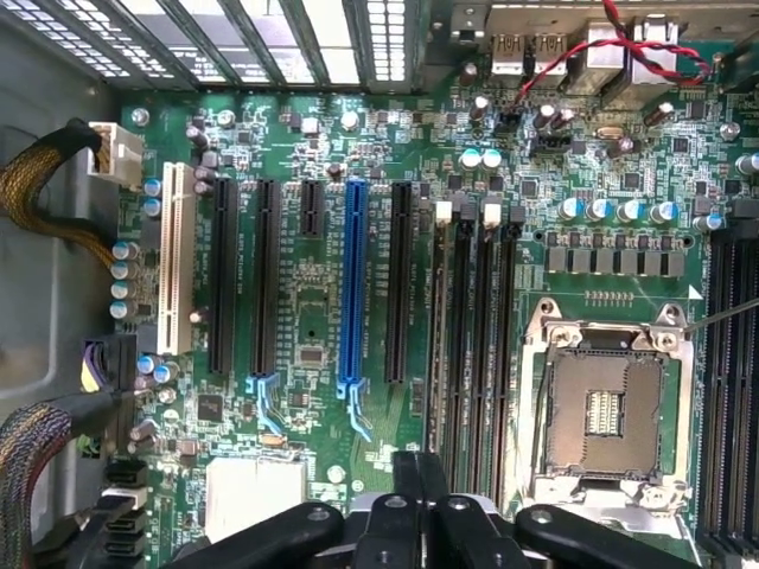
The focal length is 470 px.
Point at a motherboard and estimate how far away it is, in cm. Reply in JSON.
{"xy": [457, 273], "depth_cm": 21.4}
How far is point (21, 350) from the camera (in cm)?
18.0
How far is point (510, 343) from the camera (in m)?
0.214
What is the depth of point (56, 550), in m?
0.216
